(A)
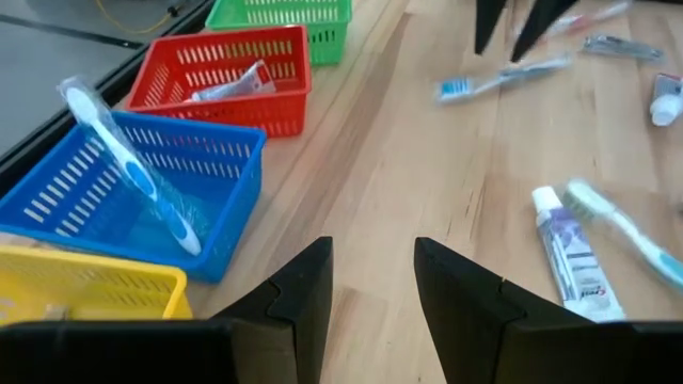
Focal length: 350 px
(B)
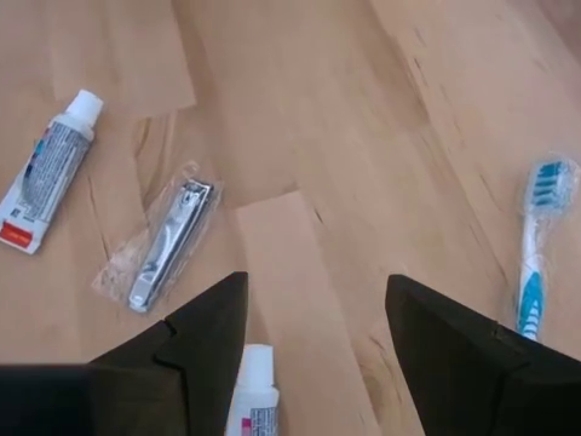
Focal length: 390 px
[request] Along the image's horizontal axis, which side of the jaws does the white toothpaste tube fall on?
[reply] left
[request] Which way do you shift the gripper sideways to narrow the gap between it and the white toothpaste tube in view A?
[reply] right
